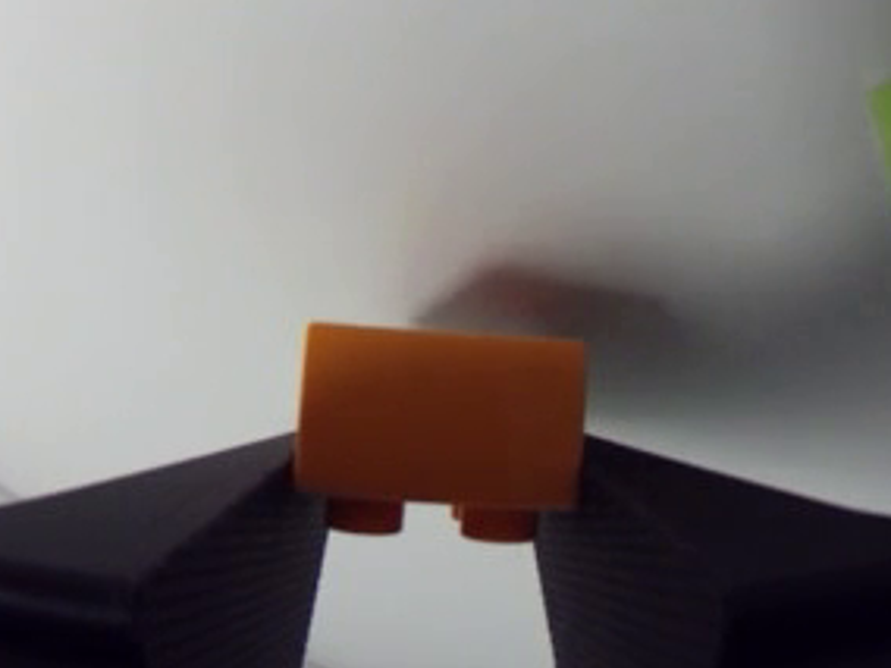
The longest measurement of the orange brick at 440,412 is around 0.032 m.
